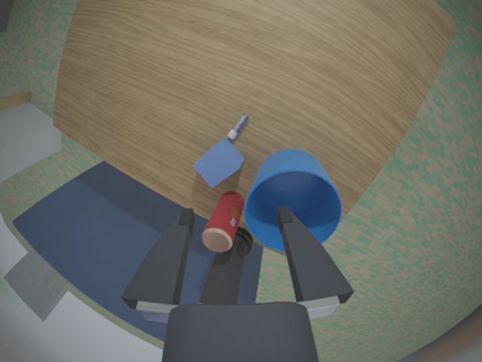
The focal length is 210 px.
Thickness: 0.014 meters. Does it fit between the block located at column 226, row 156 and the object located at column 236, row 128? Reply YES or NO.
NO
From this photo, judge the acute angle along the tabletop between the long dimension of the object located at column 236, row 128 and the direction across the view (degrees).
56°
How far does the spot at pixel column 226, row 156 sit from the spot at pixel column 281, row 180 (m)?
0.122 meters
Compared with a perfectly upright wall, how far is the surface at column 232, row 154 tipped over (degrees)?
1°
